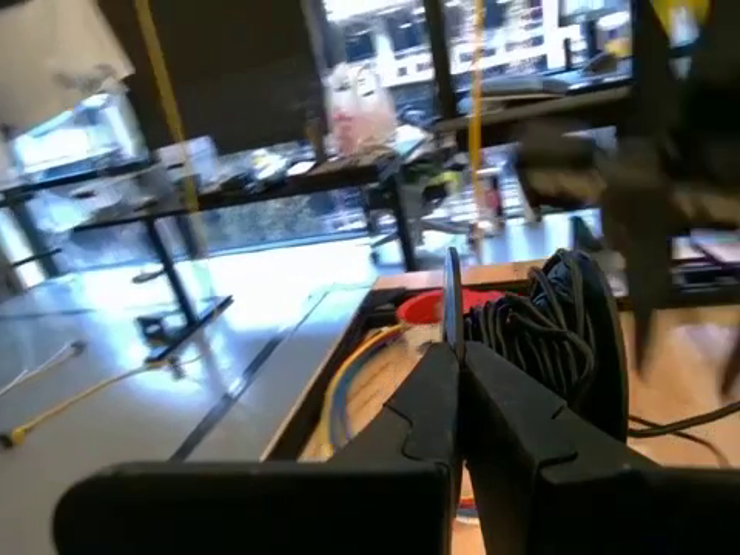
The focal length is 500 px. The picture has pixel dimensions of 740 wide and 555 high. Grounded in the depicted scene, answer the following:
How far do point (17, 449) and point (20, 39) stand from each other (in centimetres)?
273.1

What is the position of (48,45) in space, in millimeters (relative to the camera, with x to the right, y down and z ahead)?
(-2121, -1535, 3406)

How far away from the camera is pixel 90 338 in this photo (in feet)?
10.537

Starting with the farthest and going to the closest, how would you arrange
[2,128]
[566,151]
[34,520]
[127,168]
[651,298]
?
[2,128], [127,168], [34,520], [566,151], [651,298]

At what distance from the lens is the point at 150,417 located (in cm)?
221.7

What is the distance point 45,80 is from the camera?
136.99 inches

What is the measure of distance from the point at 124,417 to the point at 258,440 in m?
0.756

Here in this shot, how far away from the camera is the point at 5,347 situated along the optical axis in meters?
3.345

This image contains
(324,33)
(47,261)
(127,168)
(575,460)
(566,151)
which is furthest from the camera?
(47,261)

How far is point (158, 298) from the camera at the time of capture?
352.1 cm

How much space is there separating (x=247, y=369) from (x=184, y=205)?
0.810 m

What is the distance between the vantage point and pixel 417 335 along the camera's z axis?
1.863 ft

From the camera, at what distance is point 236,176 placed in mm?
2295

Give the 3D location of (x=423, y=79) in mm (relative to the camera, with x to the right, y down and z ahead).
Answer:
(349, -1288, 3230)

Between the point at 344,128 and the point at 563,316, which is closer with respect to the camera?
the point at 563,316

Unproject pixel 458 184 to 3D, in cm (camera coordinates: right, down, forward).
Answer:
(53.0, -55.4, 294.5)

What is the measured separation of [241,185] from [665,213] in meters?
2.041

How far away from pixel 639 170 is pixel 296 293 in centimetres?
302.5

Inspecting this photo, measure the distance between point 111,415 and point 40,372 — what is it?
945 millimetres

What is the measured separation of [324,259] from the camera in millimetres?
3595

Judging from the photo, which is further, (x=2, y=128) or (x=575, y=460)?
(x=2, y=128)

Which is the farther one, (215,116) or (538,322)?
(215,116)

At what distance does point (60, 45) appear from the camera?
339.6 cm
